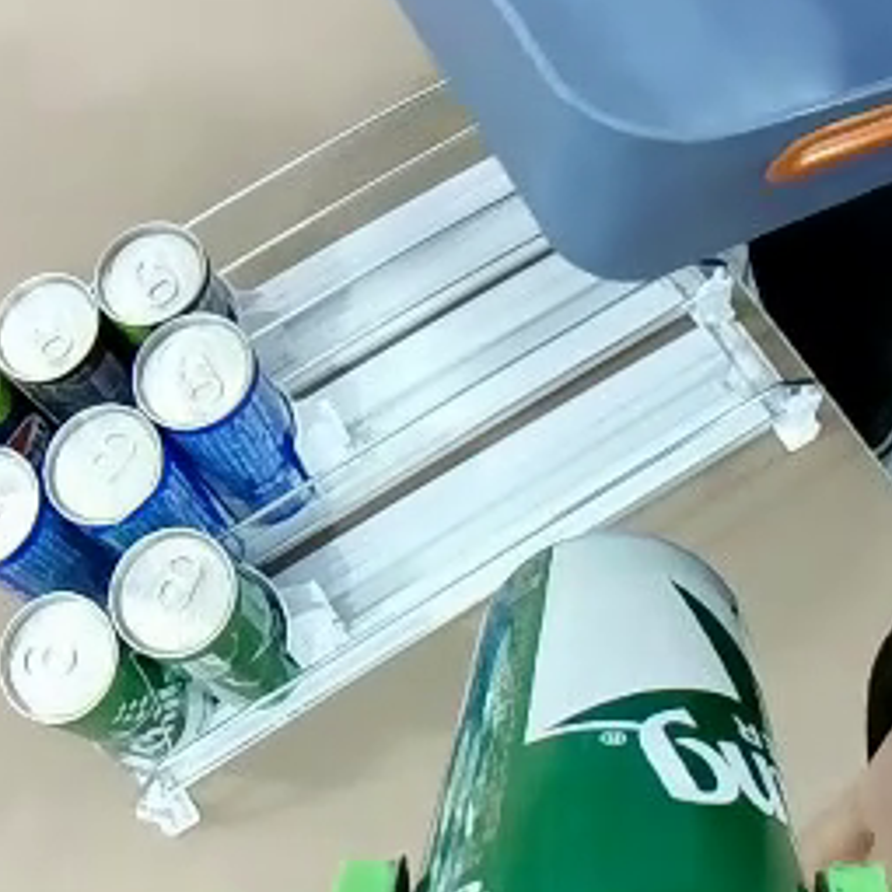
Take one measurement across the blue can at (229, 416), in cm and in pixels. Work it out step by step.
Actual span: about 4.7 cm
Opposite edges: (185, 454), (271, 382)
Span in the image = sqrt((271 - 185)^2 + (454 - 382)^2) = 112 px
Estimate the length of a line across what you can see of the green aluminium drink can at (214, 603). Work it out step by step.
Actual span: about 4.5 cm
Opposite edges: (183, 667), (234, 563)
Span in the image = sqrt((234 - 183)^2 + (667 - 563)^2) = 116 px
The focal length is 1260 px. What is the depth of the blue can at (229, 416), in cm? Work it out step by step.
Distance = focal length * actual span / span in the image = 1260 * 4.7 / 112 = 52.9 cm
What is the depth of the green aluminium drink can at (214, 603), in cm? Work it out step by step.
Distance = focal length * actual span / span in the image = 1260 * 4.5 / 116 = 48.9 cm
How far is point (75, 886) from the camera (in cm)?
57.6
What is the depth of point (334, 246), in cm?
65.4
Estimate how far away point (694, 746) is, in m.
0.14
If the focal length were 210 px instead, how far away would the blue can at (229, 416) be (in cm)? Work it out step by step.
Distance = focal length * actual span / span in the image = 210 * 4.7 / 112 = 8.8 cm
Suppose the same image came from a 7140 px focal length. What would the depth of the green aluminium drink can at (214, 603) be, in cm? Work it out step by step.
Distance = focal length * actual span / span in the image = 7140 * 4.5 / 116 = 277.0 cm
